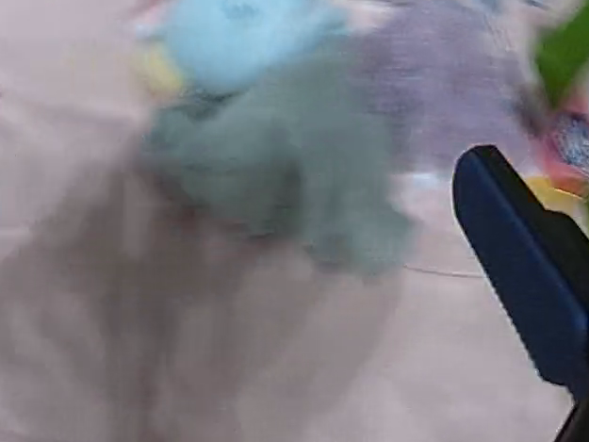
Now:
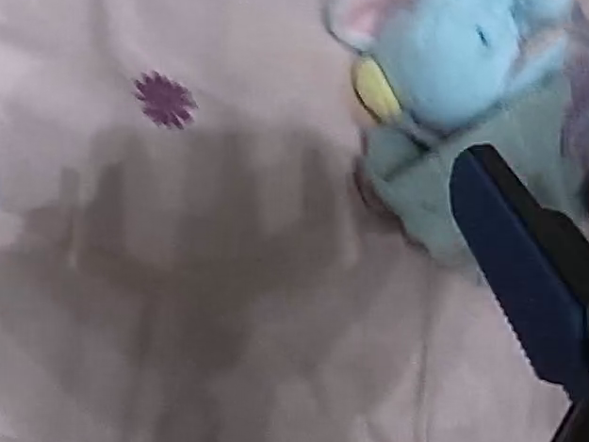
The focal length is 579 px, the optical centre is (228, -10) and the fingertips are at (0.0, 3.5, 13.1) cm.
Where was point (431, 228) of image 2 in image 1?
[207, 187]
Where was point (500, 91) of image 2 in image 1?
[268, 59]
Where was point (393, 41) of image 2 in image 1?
[173, 26]
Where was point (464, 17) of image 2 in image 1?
out of view
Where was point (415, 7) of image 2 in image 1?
out of view
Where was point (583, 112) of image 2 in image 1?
[381, 72]
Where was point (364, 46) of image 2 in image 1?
[153, 33]
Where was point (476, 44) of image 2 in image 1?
[239, 19]
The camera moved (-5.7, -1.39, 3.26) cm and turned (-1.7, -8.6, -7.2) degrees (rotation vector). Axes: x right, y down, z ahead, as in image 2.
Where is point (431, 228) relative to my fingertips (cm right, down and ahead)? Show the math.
In image 1: (207, 187)
Lens distortion: too large to triangulate
Estimated depth: about 19.3 cm
Right of the camera: about 7.5 cm
Down from the camera: about 8.9 cm
Offset = (right, down, depth) - fingertips = (7.5, 8.9, 19.3) - (0.0, 3.5, 13.1) = (7.5, 5.4, 6.2) cm
Between the fingers? no
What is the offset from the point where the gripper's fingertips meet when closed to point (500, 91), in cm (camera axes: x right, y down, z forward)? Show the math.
In image 1: (268, 59)
Lens distortion: too large to triangulate
Estimated depth: about 21.5 cm
Right of the camera: about 11.1 cm
Down from the camera: about 4.1 cm
Offset = (right, down, depth) - fingertips = (11.1, 4.1, 21.5) - (0.0, 3.5, 13.1) = (11.1, 0.6, 8.4) cm
Between the fingers? no
